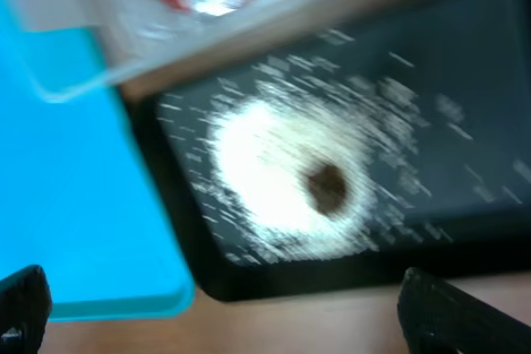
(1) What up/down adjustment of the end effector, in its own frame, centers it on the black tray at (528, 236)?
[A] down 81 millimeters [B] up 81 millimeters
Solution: A
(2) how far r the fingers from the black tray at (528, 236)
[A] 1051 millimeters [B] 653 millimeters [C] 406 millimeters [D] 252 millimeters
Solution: D
